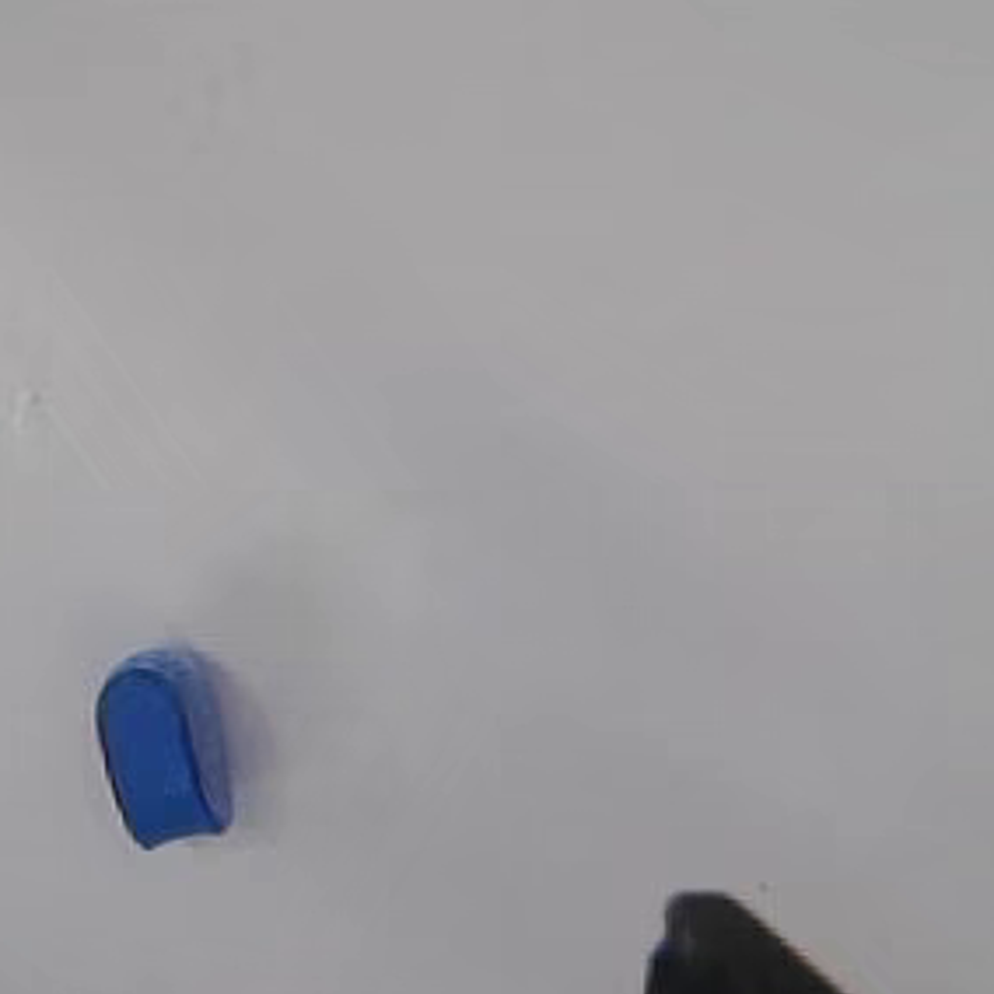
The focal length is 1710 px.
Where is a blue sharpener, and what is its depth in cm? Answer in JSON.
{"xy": [162, 761], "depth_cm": 34.0}
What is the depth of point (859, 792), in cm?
35.2
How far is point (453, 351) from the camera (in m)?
0.364
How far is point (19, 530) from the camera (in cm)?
38.0
